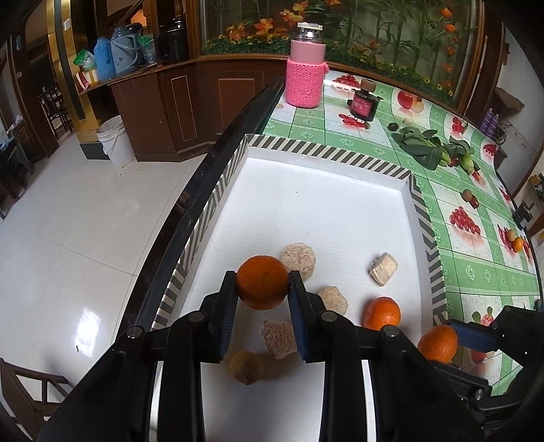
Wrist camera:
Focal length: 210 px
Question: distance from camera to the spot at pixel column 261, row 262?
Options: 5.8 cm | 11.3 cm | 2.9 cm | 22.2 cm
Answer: 11.3 cm

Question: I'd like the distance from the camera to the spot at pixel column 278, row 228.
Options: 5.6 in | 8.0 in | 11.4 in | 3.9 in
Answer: 8.0 in

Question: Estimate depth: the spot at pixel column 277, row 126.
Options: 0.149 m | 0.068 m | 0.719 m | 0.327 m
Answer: 0.327 m

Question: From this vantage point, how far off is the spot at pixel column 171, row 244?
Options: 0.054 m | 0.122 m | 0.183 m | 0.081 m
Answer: 0.183 m

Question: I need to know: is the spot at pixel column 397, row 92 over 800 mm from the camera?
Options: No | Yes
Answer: No

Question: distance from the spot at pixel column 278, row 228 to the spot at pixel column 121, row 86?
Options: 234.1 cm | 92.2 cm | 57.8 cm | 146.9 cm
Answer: 146.9 cm

